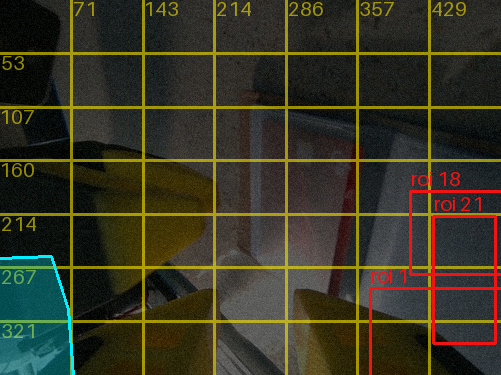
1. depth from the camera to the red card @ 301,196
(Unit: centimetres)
14.2 cm.
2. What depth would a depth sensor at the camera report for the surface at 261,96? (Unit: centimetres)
15.4 cm.
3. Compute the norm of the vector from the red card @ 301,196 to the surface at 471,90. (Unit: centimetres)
7.5 cm.
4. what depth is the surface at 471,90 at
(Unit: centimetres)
9.0 cm.
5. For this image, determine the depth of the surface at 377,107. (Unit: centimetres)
11.3 cm.
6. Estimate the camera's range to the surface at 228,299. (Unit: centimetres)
26.5 cm.
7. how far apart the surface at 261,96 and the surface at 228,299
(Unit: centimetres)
18.2 cm.
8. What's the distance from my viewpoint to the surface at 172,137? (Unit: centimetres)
24.5 cm.
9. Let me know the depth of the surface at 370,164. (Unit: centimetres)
11.3 cm.
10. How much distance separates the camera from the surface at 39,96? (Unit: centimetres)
14.3 cm.
